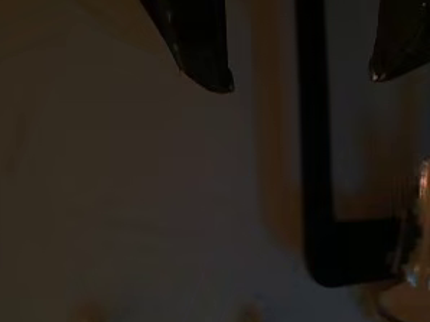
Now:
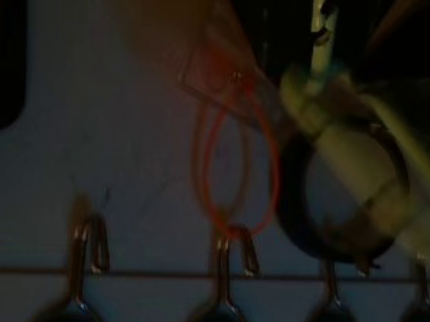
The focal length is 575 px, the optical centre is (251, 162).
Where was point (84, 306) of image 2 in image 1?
out of view
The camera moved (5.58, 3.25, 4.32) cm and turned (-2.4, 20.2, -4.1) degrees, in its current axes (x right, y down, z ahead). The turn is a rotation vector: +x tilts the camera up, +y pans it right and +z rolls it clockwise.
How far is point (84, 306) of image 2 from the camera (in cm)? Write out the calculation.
Match in image 1: out of view, so can't triangulate
Depth ≈ 13.4 cm
